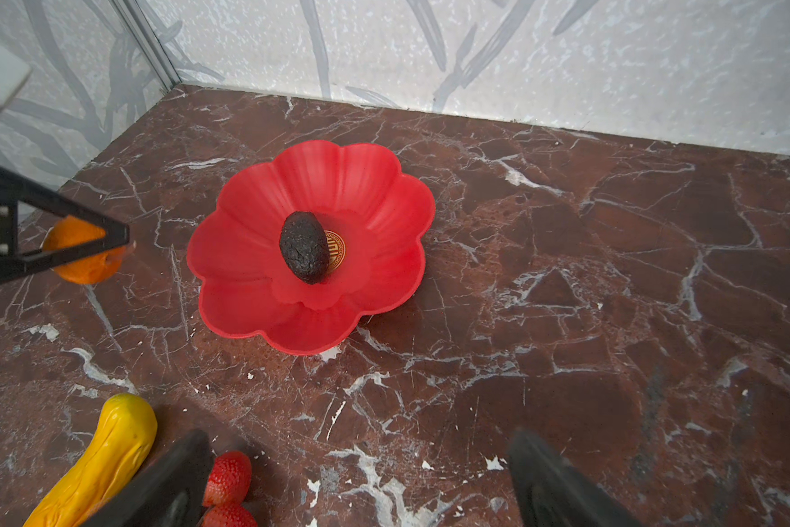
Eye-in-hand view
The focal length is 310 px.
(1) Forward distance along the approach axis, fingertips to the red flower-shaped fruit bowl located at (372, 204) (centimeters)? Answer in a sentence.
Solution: The fingertips would draw level with the red flower-shaped fruit bowl located at (372, 204) after a forward move of 29.5cm.
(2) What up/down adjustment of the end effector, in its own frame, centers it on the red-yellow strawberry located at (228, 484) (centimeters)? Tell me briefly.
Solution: Move the gripper 14.2cm down.
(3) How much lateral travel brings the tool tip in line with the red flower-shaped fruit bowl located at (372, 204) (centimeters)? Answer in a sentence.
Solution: The lateral move that lines the hand up with the red flower-shaped fruit bowl located at (372, 204) is 2.3cm right.
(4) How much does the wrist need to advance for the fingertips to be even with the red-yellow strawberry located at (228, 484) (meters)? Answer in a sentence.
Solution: For the fingertips to be even with the red-yellow strawberry located at (228, 484), the arm must advance 0.071m.
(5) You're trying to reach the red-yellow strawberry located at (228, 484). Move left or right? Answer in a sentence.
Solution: To line up with the red-yellow strawberry located at (228, 484), the gripper must shift left.
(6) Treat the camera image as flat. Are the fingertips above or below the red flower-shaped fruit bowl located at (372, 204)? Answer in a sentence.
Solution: In the camera image, the fingertips are below the red flower-shaped fruit bowl located at (372, 204).
